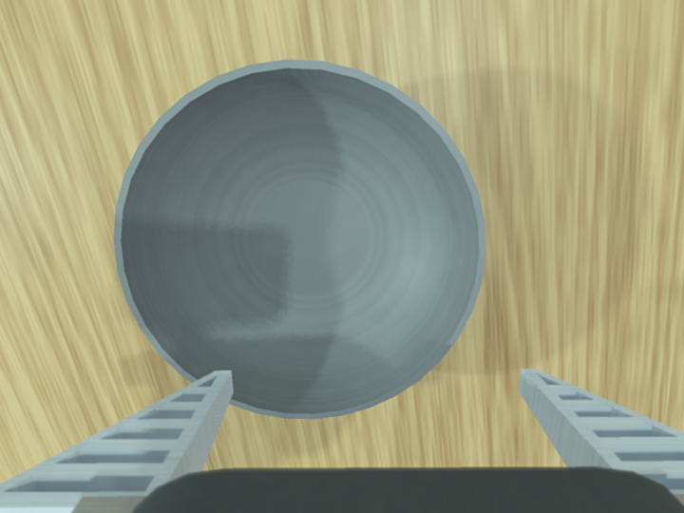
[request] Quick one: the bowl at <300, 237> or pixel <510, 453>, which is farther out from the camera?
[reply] pixel <510, 453>
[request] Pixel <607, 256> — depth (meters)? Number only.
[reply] 0.22
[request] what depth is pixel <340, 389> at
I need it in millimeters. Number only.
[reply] 197
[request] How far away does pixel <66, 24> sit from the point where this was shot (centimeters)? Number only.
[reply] 18
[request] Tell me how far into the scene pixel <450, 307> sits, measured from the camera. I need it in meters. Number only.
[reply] 0.18
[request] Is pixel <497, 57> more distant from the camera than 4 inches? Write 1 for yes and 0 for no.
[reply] 1
